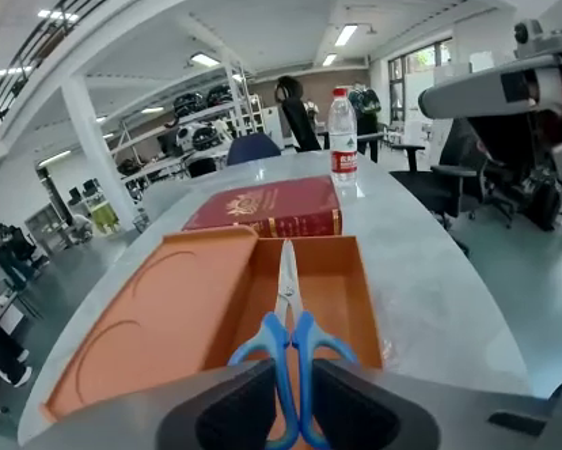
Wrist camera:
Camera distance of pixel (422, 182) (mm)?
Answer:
1046
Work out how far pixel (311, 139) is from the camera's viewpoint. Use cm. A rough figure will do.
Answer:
130
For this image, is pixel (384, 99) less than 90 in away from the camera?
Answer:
no
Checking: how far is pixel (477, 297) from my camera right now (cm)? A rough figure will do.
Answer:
17
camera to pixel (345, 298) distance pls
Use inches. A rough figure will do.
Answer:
8
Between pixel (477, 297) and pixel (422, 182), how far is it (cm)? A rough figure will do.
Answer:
111
